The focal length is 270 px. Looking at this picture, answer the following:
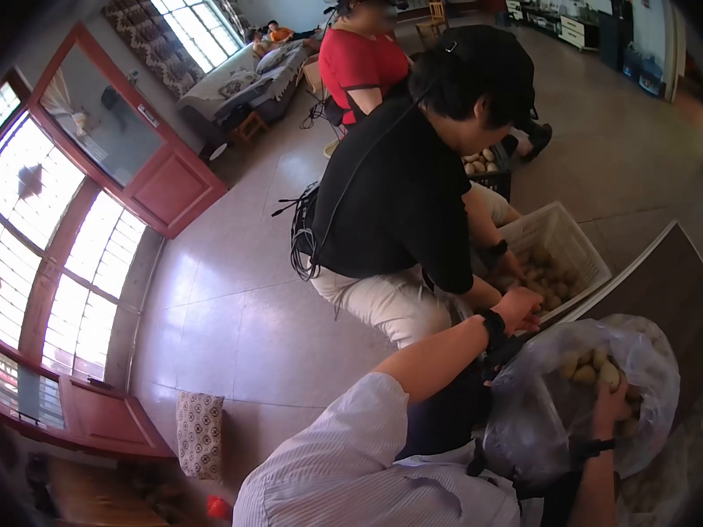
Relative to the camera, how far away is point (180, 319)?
1.588 metres

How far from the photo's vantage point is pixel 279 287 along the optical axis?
4.513ft

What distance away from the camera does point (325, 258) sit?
64.3 cm

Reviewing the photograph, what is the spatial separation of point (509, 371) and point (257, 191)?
6.395ft

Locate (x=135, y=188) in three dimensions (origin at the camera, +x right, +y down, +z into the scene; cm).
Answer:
(-184.2, -66.6, 169.4)

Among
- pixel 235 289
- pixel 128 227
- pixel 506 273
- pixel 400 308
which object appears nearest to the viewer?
pixel 400 308

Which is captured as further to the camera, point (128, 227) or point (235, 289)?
point (128, 227)

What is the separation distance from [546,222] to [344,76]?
0.934 m

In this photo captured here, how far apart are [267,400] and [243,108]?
2.543 metres

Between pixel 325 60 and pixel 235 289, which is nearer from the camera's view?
pixel 325 60

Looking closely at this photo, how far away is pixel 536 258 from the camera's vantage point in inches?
33.94

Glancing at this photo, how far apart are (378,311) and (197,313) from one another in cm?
143.5

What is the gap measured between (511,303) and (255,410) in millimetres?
1165

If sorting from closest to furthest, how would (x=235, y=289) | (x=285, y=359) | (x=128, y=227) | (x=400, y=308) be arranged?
1. (x=400, y=308)
2. (x=285, y=359)
3. (x=235, y=289)
4. (x=128, y=227)

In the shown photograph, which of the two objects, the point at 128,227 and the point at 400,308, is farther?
the point at 128,227

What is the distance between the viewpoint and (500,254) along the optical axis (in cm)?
71.0

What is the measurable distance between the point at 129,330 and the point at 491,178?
8.864ft

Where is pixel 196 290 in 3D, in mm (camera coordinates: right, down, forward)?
(-1081, 175, 1653)

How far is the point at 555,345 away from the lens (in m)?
0.472

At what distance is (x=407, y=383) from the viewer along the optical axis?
0.351 metres

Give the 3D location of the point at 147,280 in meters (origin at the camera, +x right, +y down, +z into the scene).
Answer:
(-1.927, 0.130, 2.011)

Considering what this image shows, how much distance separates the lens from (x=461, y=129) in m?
0.382

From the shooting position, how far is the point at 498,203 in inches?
30.73
